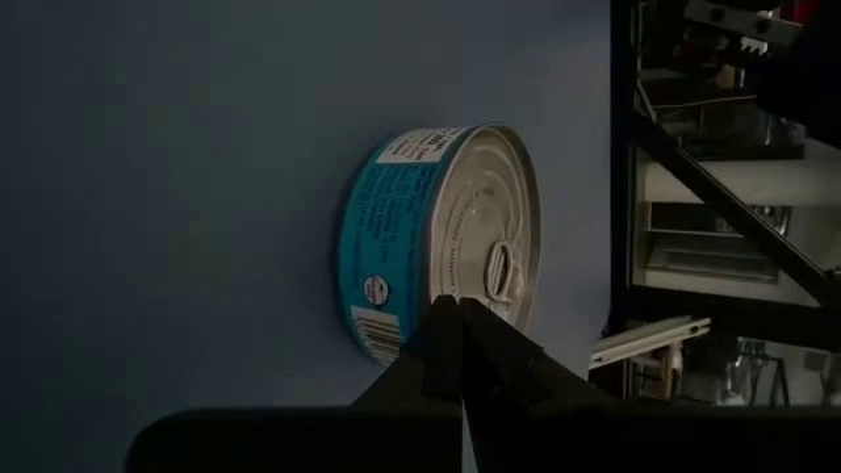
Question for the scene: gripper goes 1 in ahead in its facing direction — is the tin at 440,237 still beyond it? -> no
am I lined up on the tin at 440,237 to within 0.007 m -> no
